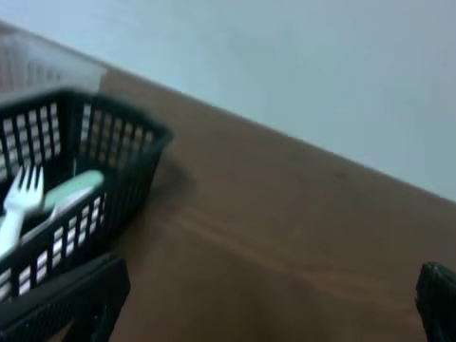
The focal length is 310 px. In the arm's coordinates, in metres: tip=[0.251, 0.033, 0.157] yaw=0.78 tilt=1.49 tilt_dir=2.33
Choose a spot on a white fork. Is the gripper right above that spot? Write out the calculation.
White fork: pixel (21, 203)
Spot straight below the gripper: below the image
Gap right in the image ≈ -0.185 m
Gap up in the image ≈ 0.148 m
Image right, in the arm's axes = (cos(yaw), sin(yaw)) = (cos(0.78), sin(0.78)) = (0.711, 0.703)
Image up, in the arm's axes = (-sin(yaw), cos(yaw)) = (-0.703, 0.711)
Move = gap right × image right + gap up × image up = -0.185 × (0.711, 0.703) + 0.148 × (-0.703, 0.711) = (-0.236, -0.025) m
New position = tip + move = (0.251, 0.033) + (-0.236, -0.025) = (0.015, 0.008) m
Distance to move = √((-0.236)² + (-0.025)²) = 0.237 m
Lined up (within 0.02 m)? 0.237 ≥ 0.02, so no
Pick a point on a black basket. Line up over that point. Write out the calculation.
Black basket: pixel (112, 142)
Spot straight below the gripper: below the image
Gap right in the image ≈ -0.148 m
Gap up in the image ≈ 0.238 m
Image right, in the arm's axes = (cos(yaw), sin(yaw)) = (cos(0.78), sin(0.78)) = (0.711, 0.703)
Image up, in the arm's axes = (-sin(yaw), cos(yaw)) = (-0.703, 0.711)
Move = gap right × image right + gap up × image up = -0.148 × (0.711, 0.703) + 0.238 × (-0.703, 0.711) = (-0.273, 0.065) m
New position = tip + move = (0.251, 0.033) + (-0.273, 0.065) = (-0.022, 0.098) m
Distance to move = √((-0.273)² + 0.065²) = 0.281 m
Lined up already (within 0.02 m)? 0.281 ≥ 0.02, so no
